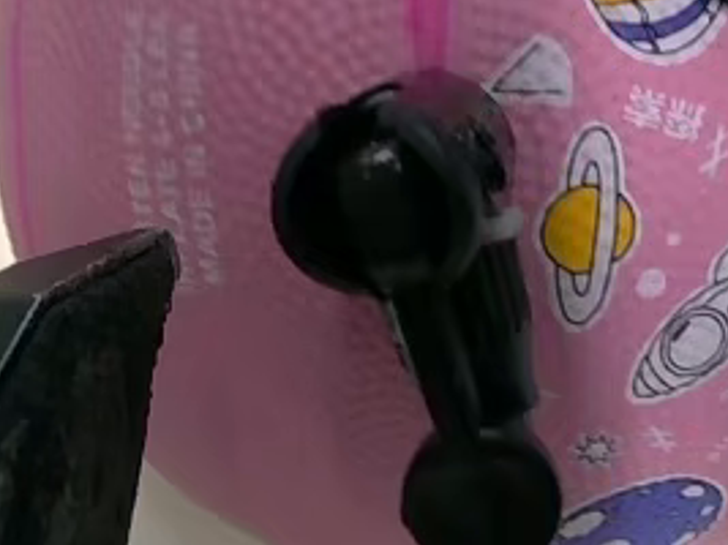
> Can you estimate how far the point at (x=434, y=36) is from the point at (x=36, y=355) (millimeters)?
48
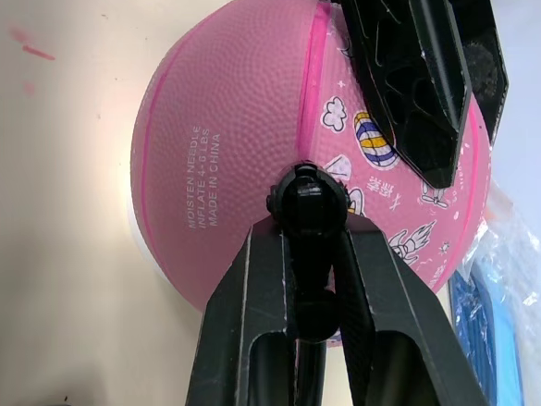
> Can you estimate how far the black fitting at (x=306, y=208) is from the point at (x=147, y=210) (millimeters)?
73
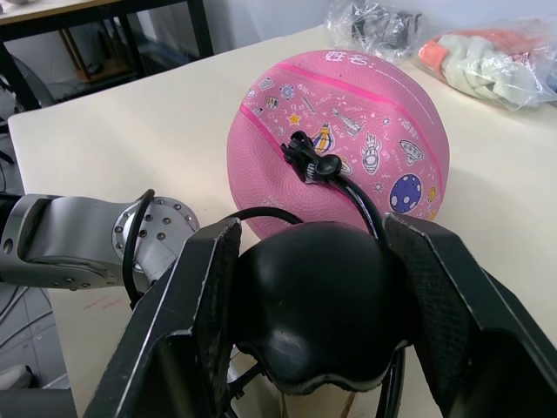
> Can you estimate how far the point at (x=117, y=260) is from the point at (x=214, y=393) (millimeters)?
181
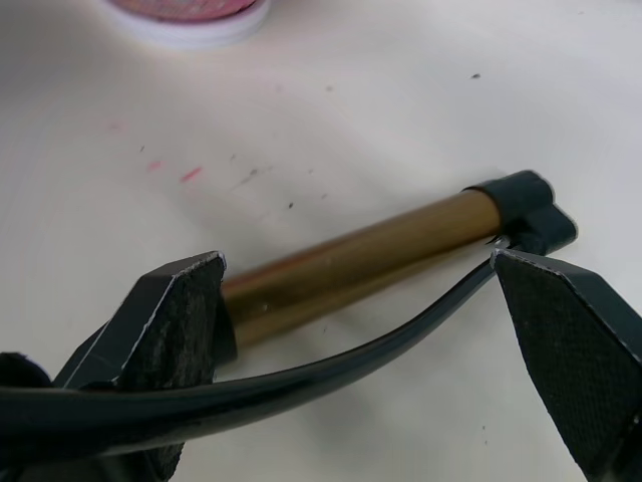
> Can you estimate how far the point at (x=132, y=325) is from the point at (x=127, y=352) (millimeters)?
5
